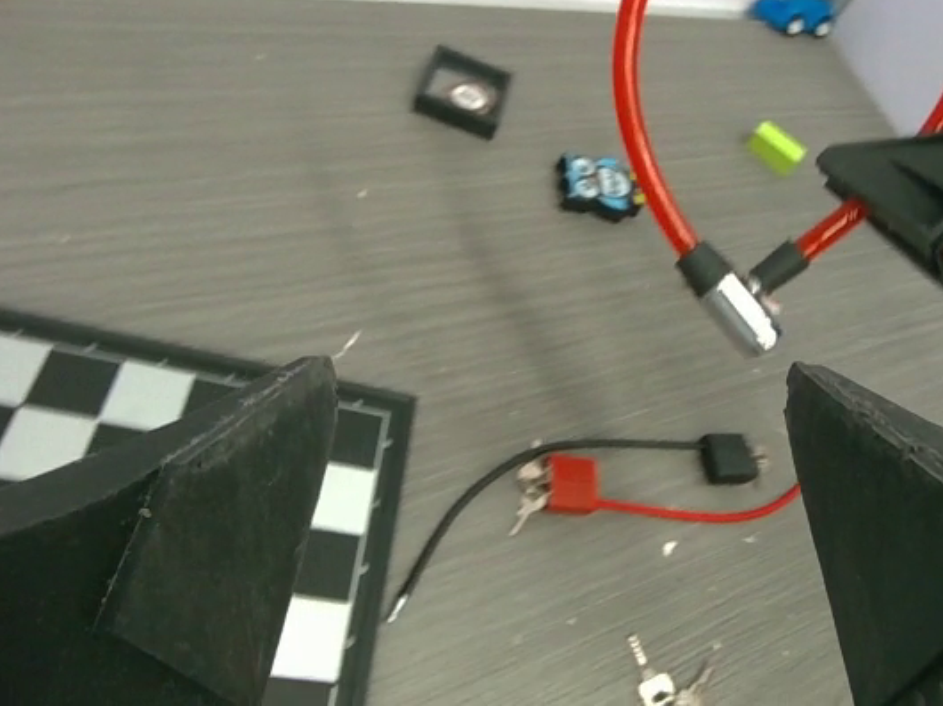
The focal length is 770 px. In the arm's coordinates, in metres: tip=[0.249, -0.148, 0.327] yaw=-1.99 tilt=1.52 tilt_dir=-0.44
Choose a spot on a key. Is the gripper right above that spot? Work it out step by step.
Key: at (532, 500)
Spot straight below the gripper: (344, 665)
Gap right in the picture ≈ 0.099 m
Gap up in the picture ≈ 0.102 m
Picture right, in the arm's axes = (cos(yaw), sin(yaw)) = (cos(-1.99), sin(-1.99)) = (-0.407, -0.913)
Picture up, in the arm's axes = (-sin(yaw), cos(yaw)) = (0.913, -0.407)
Move = gap right · picture right + gap up · picture up = 0.099 · (-0.407, -0.913) + 0.102 · (0.913, -0.407) = (0.053, -0.132) m
Target = tip + move = (0.249, -0.148) + (0.053, -0.132) = (0.302, -0.280) m
Distance to move = √(0.053² + (-0.132)²) = 0.142 m
Lined up (within 0.02 m)? 0.142 ≥ 0.02, so no
